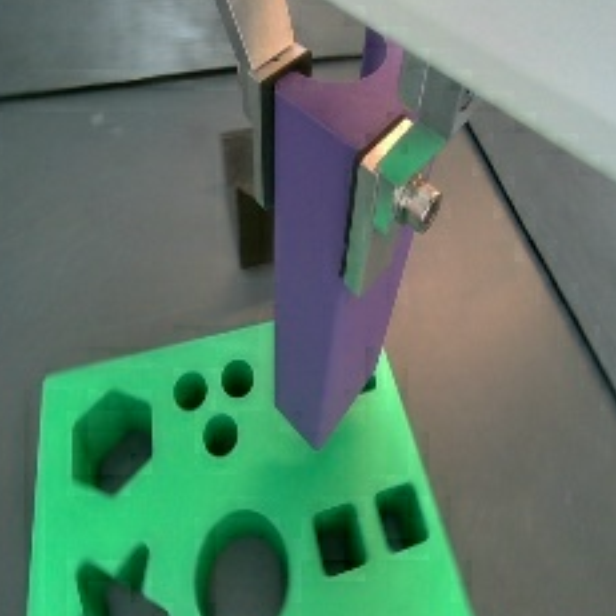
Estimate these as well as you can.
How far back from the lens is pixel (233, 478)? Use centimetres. 25cm
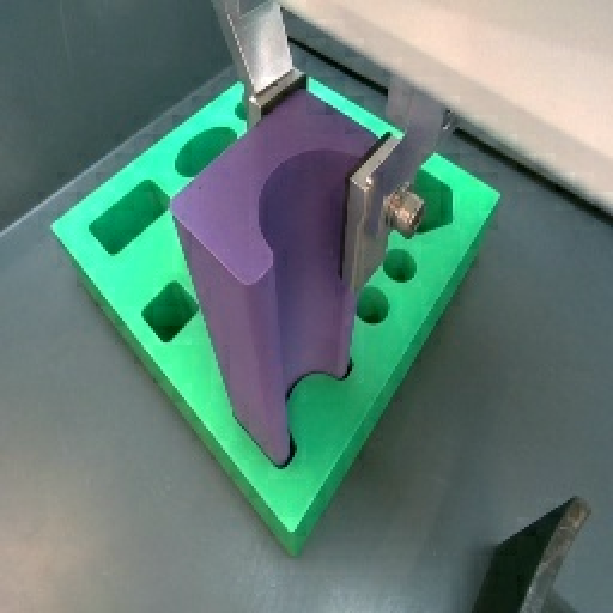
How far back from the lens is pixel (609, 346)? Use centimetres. 27cm
